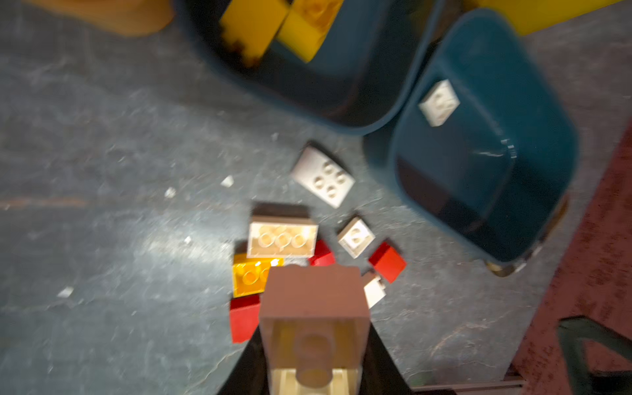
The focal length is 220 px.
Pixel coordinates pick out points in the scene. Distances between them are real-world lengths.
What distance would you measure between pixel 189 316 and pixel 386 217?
24.0cm

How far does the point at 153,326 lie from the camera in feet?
0.713

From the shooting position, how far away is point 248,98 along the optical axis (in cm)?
19.8

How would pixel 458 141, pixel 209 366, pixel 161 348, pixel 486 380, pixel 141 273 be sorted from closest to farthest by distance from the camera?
1. pixel 141 273
2. pixel 161 348
3. pixel 209 366
4. pixel 458 141
5. pixel 486 380

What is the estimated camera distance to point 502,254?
269 millimetres

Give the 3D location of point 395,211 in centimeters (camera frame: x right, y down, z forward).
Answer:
(10.2, 1.8, 27.6)

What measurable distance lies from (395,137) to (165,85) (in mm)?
188

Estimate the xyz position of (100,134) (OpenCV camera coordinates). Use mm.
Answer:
(-166, -45, 173)

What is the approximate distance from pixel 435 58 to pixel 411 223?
0.592 feet

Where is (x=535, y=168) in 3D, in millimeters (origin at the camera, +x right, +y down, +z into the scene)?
(286, -33, 285)

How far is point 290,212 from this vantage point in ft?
0.772

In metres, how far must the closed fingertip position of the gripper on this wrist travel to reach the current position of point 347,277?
0.033

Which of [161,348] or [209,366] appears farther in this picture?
[209,366]

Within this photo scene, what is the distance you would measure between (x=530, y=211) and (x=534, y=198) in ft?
0.052

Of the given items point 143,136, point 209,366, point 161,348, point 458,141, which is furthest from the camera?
point 458,141

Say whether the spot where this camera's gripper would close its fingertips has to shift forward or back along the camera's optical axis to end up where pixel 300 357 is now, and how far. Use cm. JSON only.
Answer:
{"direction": "back", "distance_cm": 2.6}

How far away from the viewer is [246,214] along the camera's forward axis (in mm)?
221

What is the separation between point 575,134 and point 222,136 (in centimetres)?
37.0

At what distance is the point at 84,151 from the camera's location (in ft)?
0.564

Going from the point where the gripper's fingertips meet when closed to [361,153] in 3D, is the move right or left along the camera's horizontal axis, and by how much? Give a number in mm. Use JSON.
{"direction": "right", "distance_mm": 54}

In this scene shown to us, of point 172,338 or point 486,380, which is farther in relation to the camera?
point 486,380

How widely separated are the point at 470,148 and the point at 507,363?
0.448 metres

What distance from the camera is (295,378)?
72mm

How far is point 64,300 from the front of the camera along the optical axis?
190 mm

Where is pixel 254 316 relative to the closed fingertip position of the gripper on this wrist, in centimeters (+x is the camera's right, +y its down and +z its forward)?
(-6.1, 6.7, 13.8)

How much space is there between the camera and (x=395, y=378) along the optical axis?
0.061m

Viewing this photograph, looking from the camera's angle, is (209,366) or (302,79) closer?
(302,79)
